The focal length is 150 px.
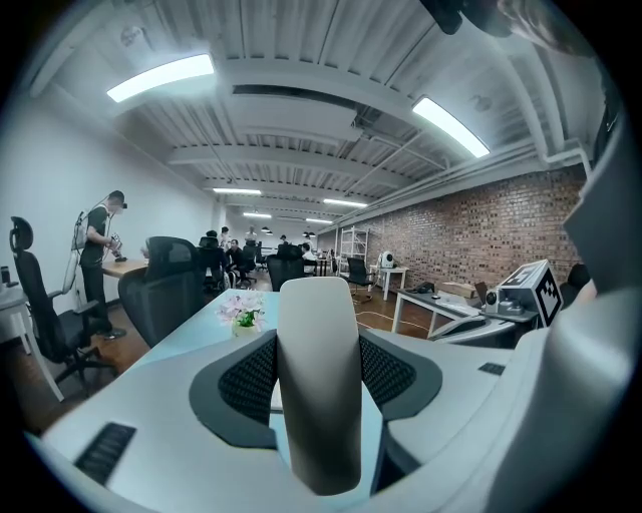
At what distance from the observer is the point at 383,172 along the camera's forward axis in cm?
322.8

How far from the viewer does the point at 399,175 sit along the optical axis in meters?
3.343

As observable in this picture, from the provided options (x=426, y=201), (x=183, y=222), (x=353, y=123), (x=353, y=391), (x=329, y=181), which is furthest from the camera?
(x=329, y=181)

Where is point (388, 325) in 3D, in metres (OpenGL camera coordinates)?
(1.106, -1.131, -2.213)

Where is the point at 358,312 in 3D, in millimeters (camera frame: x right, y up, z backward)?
(724, -1076, -2734)

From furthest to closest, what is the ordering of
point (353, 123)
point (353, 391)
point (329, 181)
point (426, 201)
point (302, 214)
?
1. point (302, 214)
2. point (329, 181)
3. point (426, 201)
4. point (353, 123)
5. point (353, 391)

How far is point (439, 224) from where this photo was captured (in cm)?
285.7

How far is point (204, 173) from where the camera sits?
3085 millimetres

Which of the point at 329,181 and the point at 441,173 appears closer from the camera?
the point at 441,173

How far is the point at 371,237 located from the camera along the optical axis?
5.405 metres

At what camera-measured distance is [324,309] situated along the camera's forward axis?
0.098 m

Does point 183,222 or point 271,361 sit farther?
point 183,222

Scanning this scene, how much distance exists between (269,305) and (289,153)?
9.396 feet

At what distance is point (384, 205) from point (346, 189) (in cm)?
132.6

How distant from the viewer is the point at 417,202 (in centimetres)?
330.6

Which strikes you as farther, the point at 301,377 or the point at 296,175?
the point at 296,175

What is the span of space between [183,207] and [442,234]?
5.809 m

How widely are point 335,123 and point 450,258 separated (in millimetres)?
3191

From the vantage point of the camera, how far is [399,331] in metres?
2.047

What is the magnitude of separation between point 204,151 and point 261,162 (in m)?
1.137

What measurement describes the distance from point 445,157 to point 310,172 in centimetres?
301.9

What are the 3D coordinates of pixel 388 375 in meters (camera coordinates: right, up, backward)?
(0.033, -0.058, -0.059)

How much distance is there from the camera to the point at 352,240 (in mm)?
5623
